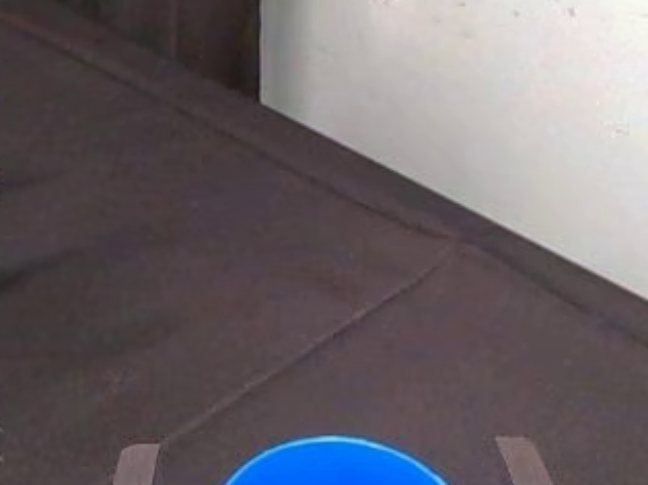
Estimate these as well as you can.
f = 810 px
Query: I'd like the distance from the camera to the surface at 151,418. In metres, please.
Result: 0.349 m.
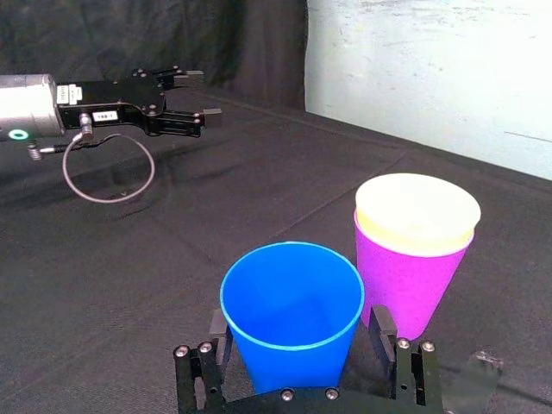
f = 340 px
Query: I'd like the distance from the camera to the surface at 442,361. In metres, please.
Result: 0.204 m.
